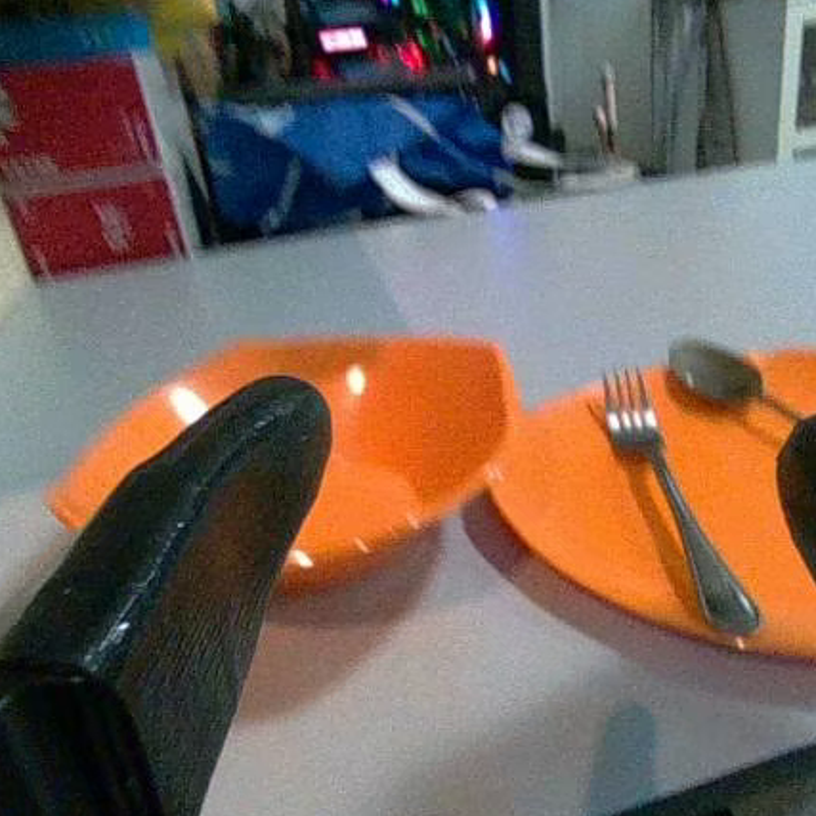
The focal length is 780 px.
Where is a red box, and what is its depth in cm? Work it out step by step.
Position in the image: (107, 226)
Opposite edges: (18, 237), (178, 212)
Apparent size = sqrt((178 - 18)^2 + (237 - 212)^2) = 162 px
True size ≈ 15.6 cm
Depth = focal length * true size / apparent size = 780 * 15.6 / 162 = 75.1 cm
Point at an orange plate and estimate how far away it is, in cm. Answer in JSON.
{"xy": [583, 505], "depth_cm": 33.1}
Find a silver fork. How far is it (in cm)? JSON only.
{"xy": [727, 608], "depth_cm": 26.1}
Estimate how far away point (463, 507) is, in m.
0.341
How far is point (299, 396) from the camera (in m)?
0.095
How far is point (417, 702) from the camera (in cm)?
25.3
